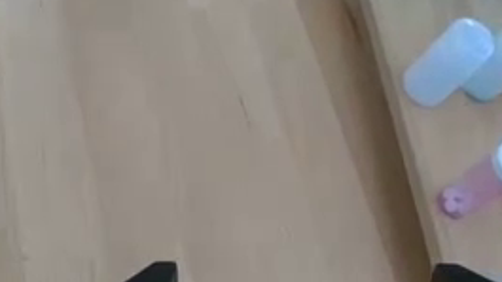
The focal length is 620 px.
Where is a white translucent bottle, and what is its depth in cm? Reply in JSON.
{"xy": [444, 67], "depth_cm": 40.8}
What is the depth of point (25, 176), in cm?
36.2
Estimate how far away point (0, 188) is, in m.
0.354
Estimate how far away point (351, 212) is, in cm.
43.5
